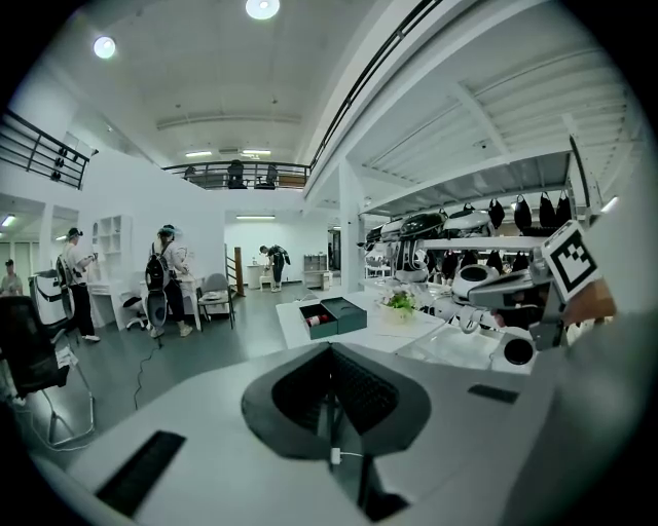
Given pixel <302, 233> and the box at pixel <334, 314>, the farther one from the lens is pixel <302, 233>.
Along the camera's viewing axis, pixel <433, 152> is 1.7 meters out.
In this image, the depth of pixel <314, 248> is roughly 5.5 meters.
